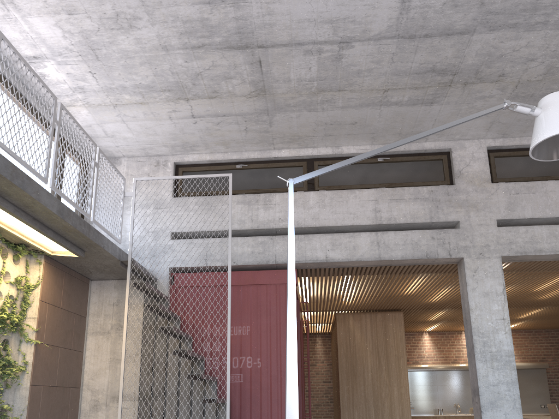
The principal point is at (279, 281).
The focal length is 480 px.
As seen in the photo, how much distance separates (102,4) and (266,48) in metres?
1.73

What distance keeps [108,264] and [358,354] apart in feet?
19.7

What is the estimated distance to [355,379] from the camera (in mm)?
10376

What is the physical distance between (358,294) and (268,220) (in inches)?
112

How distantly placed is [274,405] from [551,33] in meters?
5.58

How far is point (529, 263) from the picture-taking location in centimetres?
727

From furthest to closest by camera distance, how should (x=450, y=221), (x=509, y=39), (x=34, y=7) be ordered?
(x=450, y=221) > (x=509, y=39) > (x=34, y=7)

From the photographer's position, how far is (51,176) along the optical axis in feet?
15.2

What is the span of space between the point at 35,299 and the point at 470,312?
18.7 feet

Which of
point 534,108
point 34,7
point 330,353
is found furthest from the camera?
point 330,353

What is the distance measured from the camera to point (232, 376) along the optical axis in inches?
269

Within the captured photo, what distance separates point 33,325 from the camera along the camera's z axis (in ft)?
18.8

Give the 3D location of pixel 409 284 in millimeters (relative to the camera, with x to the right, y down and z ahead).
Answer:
(2304, 52, 8505)

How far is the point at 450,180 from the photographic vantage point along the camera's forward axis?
728 centimetres

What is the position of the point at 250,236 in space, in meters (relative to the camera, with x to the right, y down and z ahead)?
(-0.46, -0.71, 7.55)

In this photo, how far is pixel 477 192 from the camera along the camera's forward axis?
7.11 meters

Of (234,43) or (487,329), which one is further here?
(487,329)

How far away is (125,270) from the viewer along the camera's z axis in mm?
6716

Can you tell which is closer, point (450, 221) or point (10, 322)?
point (10, 322)

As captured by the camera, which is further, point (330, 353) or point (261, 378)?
point (330, 353)

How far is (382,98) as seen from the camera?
6.30m

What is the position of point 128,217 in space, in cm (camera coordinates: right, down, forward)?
(-234, -100, 743)

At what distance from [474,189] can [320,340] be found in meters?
8.29
